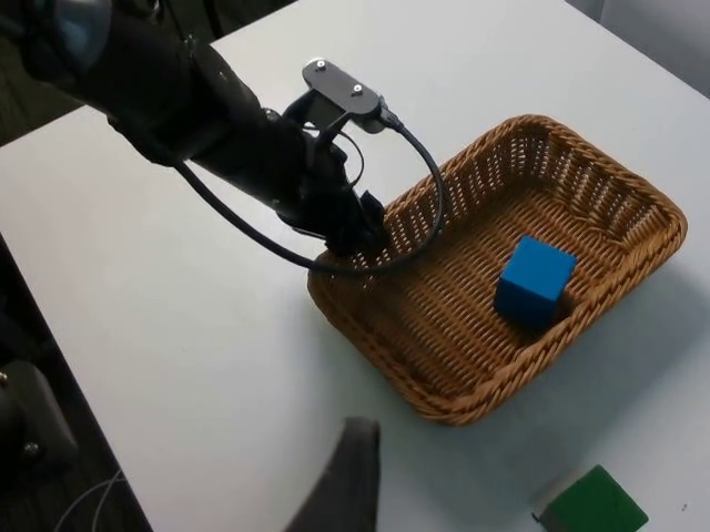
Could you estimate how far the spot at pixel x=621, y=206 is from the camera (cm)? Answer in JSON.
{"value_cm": 62.7}

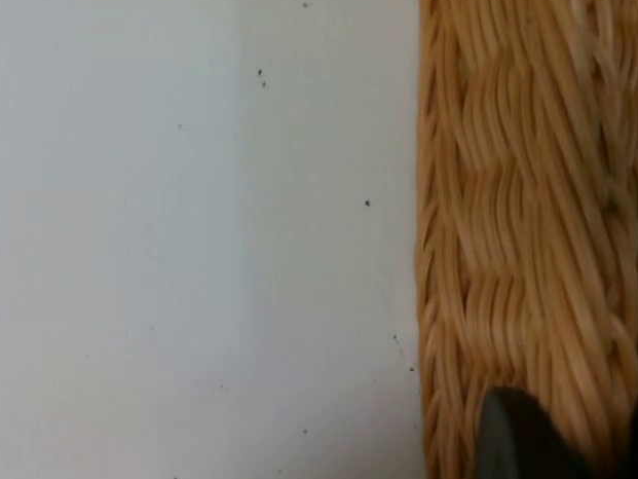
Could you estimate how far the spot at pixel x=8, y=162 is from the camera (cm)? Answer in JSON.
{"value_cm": 12.5}

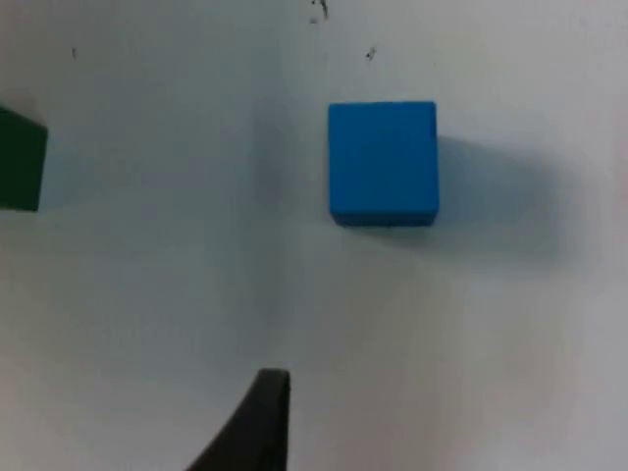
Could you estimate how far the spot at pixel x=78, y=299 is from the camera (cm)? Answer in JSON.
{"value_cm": 33.8}

